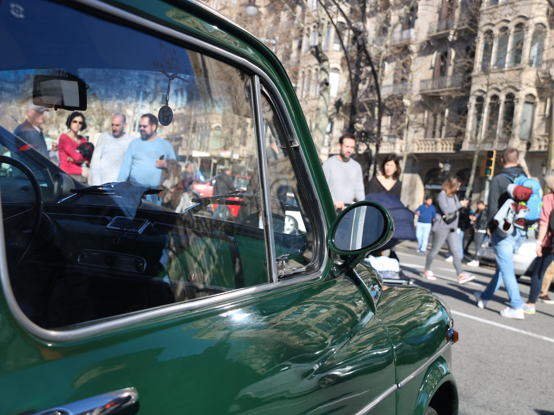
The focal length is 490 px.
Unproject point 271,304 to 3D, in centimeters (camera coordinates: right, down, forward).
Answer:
(-1, 25, 125)

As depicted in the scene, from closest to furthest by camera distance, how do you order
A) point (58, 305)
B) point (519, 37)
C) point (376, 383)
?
1. point (58, 305)
2. point (376, 383)
3. point (519, 37)

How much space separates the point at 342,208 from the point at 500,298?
3.73m

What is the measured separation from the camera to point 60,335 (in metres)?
0.81

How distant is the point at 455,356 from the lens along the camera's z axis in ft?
15.5

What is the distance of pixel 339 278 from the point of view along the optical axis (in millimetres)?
1601

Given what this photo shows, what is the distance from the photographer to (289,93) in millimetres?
1436

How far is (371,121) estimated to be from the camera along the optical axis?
22453 millimetres

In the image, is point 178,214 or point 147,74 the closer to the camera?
point 147,74

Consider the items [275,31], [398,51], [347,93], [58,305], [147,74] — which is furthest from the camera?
[398,51]

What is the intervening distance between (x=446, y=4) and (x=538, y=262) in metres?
29.9

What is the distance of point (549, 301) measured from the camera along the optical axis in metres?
7.69

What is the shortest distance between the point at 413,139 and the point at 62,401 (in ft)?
111

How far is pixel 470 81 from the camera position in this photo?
98.0ft

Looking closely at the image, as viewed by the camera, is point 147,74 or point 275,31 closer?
point 147,74

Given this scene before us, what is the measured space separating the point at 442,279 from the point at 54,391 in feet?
29.8

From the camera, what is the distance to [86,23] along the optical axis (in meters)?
0.97

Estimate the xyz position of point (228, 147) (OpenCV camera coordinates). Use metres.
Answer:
(-0.15, -0.18, 1.50)

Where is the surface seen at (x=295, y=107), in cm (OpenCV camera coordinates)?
(5, -30, 147)

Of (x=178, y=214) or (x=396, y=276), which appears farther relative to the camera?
(x=396, y=276)

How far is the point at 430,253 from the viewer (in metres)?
8.87

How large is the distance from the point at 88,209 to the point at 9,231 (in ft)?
1.03

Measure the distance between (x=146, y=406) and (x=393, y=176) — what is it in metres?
5.97
